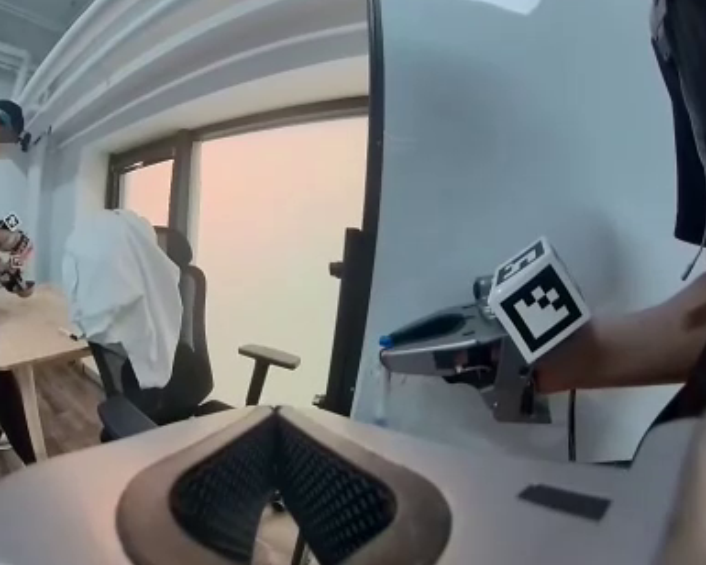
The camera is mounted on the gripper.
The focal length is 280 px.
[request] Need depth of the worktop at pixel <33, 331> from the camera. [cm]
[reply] 56.2cm
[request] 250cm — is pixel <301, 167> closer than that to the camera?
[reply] yep
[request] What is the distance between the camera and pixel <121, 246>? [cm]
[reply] 59.7cm
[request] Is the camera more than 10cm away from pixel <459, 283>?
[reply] yep
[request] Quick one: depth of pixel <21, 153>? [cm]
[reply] 110.9cm
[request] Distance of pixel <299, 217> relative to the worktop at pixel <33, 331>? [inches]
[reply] 47.7in
